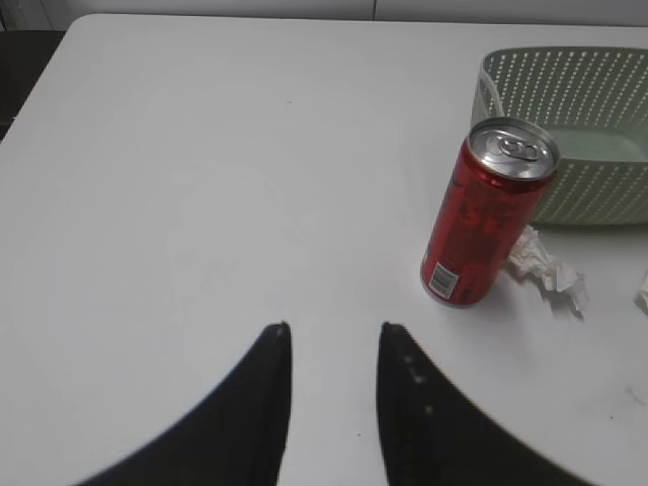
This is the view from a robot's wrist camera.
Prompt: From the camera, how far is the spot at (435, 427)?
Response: Maybe 0.076 m.

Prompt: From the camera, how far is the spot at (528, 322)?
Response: Maybe 0.356 m.

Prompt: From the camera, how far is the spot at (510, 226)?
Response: Maybe 0.293 m.

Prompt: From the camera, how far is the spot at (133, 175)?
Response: Maybe 0.447 m.

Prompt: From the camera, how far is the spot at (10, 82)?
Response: Maybe 1.013 m.

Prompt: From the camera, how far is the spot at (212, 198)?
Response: Maybe 0.430 m.

